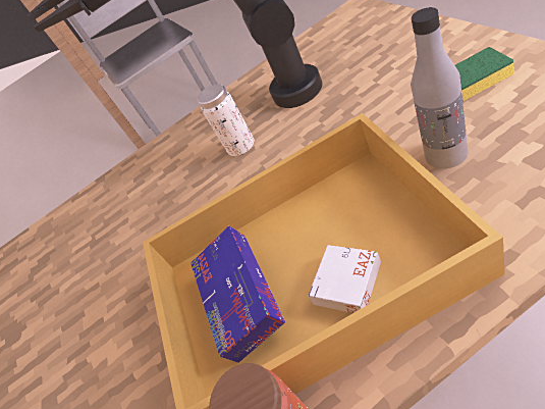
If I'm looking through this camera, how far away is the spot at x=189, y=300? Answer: I'd say 27.1 inches.
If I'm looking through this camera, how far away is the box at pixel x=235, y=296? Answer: I'd say 23.4 inches.
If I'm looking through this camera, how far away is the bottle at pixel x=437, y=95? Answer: I'd say 22.8 inches.
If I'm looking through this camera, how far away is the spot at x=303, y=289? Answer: I'd say 24.6 inches.
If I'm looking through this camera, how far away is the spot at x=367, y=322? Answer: I'd say 19.6 inches.
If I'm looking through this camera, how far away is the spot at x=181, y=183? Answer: I'd say 35.3 inches.
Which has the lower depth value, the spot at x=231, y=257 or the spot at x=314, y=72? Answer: That would be the spot at x=231, y=257.
